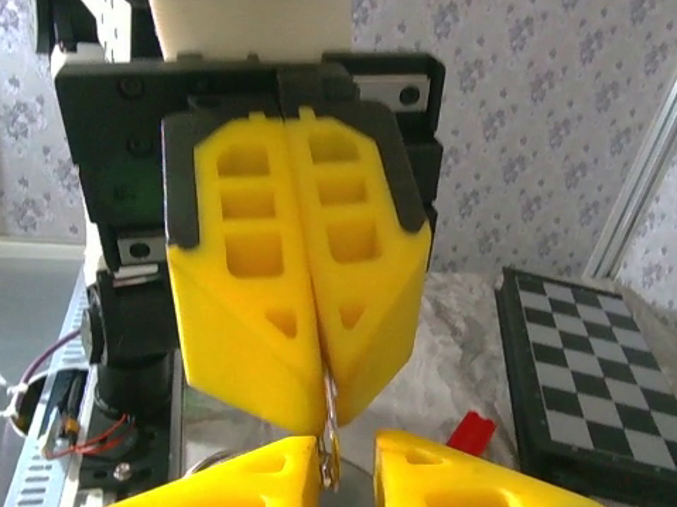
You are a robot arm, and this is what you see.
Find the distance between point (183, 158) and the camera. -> 113mm.
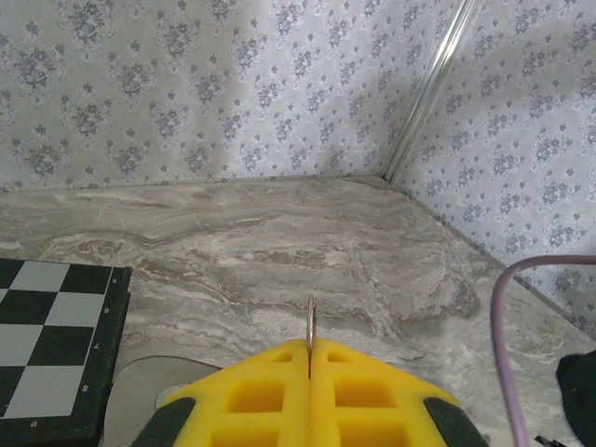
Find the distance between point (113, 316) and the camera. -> 342mm.
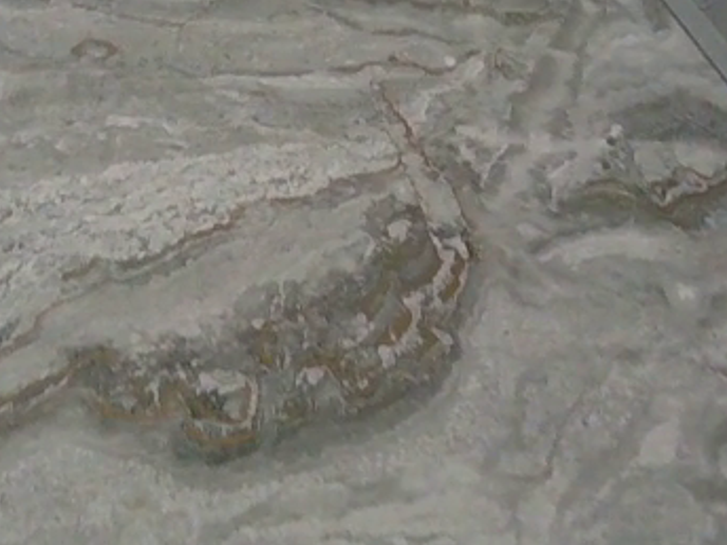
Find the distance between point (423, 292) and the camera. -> 231mm.
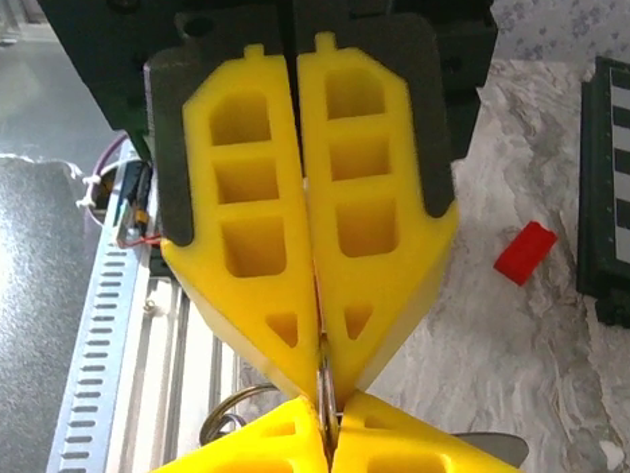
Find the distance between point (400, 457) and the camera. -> 72mm.
